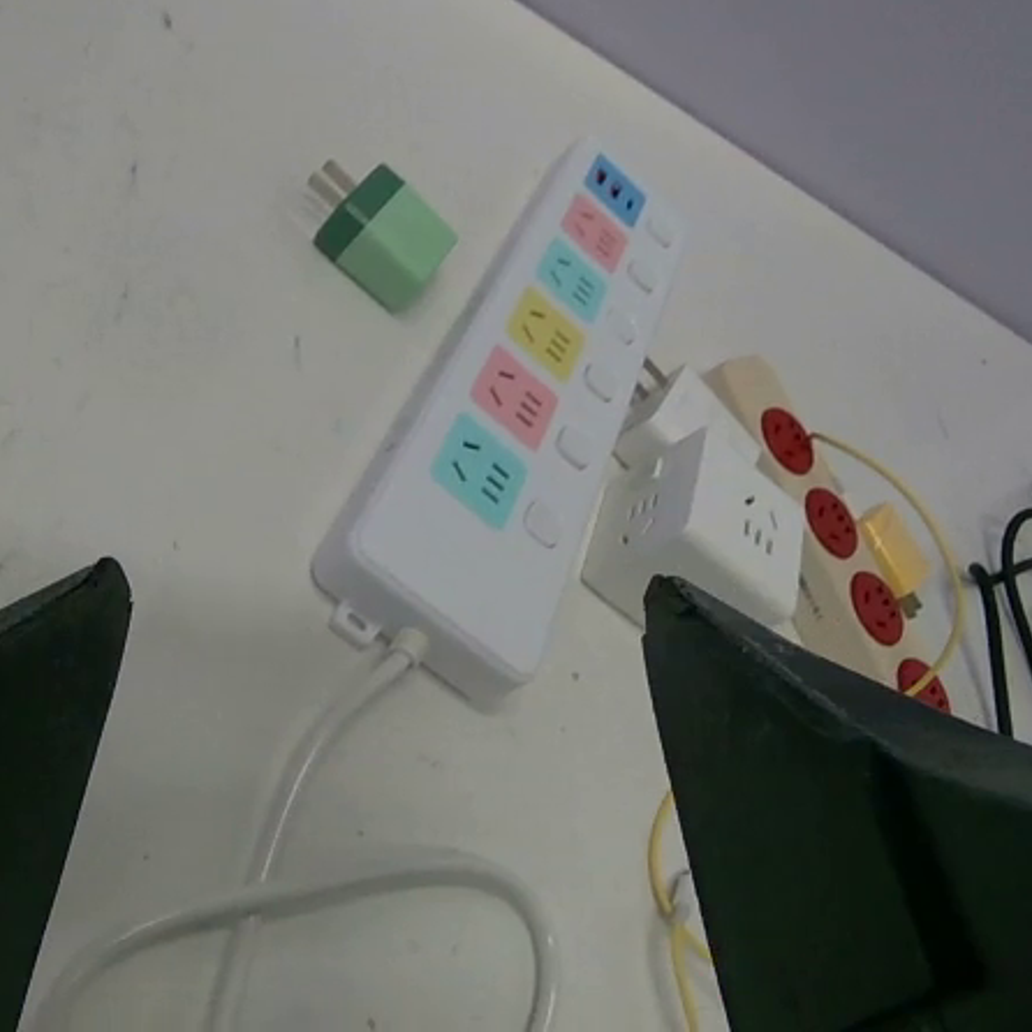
<question>left or right: which way does the yellow plug @ (x=896, y=551) go to reach the white power strip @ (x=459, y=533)?</question>
<answer>left</answer>
<question>right or left: where does the yellow plug @ (x=896, y=551) have to go to get to the green plug @ (x=382, y=234)?</question>
<answer>left</answer>
<question>In terms of the image's left and right, which way does the white adapter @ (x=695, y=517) go to reach the white power strip?</question>
<answer>left</answer>
<question>camera-relative depth of the yellow plug @ (x=896, y=551) versus the white power strip: farther or closer?</question>
<answer>farther</answer>
